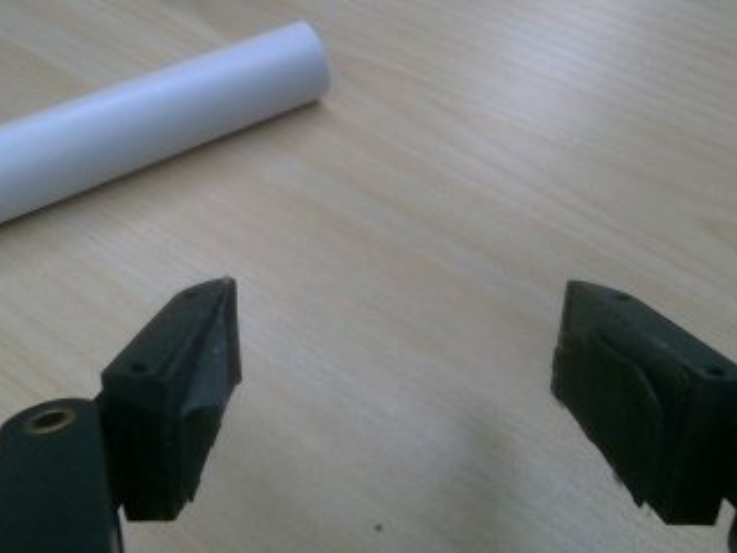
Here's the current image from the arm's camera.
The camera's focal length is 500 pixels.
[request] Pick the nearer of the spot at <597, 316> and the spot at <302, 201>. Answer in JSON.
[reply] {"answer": "spot at <597, 316>"}
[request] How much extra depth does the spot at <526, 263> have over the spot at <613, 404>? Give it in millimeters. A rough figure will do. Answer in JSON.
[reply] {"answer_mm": 75}
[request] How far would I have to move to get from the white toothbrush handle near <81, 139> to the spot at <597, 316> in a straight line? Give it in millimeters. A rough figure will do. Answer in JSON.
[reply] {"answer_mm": 144}
